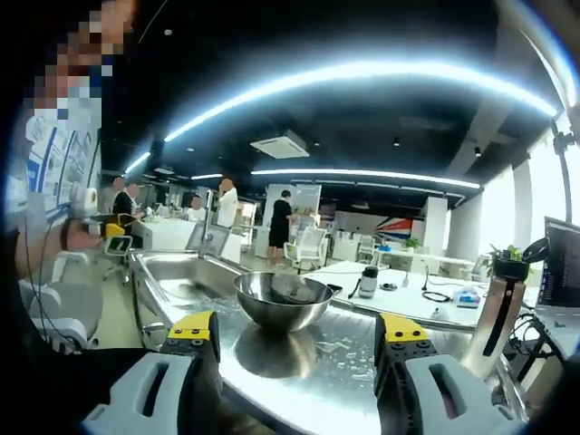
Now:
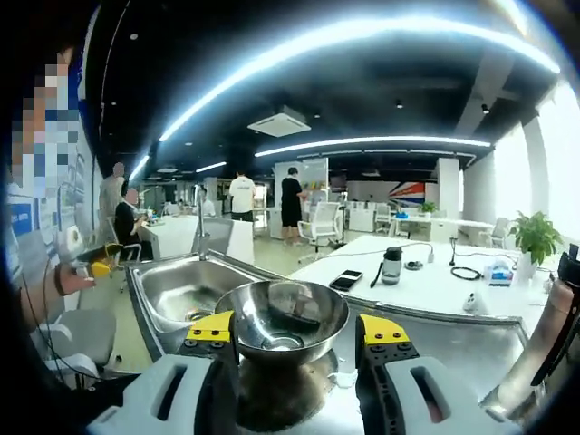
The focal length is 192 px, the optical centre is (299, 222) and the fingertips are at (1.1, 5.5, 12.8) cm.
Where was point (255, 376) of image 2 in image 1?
[256, 338]
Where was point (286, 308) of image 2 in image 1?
[284, 292]
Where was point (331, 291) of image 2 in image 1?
[320, 284]
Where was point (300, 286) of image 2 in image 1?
[297, 277]
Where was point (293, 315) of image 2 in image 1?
[289, 298]
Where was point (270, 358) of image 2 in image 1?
[274, 314]
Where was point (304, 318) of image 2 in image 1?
[298, 300]
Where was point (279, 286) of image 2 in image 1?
[281, 276]
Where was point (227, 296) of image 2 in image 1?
[237, 279]
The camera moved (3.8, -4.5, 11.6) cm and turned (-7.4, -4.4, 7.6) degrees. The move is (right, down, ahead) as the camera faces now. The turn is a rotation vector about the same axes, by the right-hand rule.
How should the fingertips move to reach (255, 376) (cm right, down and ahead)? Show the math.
Match in image 1: (256, 338)
Lens distortion: too large to triangulate
Depth ≈ 20.2 cm
Right of the camera ≈ -6.3 cm
Down from the camera ≈ 21.9 cm
Offset = (right, down, depth) - fingertips = (-6.3, 21.9, 20.2) - (1.1, 5.5, 12.8) = (-7.4, 16.4, 7.4) cm
If I closed now, would that point be between the fingertips? no
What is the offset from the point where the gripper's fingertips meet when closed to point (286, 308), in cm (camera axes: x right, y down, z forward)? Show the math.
Match in image 1: (284, 292)
Lens distortion: small
Corrected for the turn = (284, 292) rotated by (7.4, 4.4, -7.6) degrees = (306, 265)
Parallax in y = 265 - 308 = -43 px
Pixels from centre = 265 - 222 = 43 px
Depth = (focal length · move down - pixels from centre · move ahead) / parallax = (192 · (-4.5) - 43 · 11.6) / (-43) = (-864 - 498.8) / (-43) = -1362.8 / (-43) = 31.7 cm
Right of the camera ≈ -2.2 cm
Down from the camera ≈ 15.2 cm
Offset = (right, down, depth) - fingertips = (-2.2, 15.2, 31.7) - (1.1, 5.5, 12.8) = (-3.3, 9.7, 18.9) cm
If I closed now, would that point be between the fingertips? no
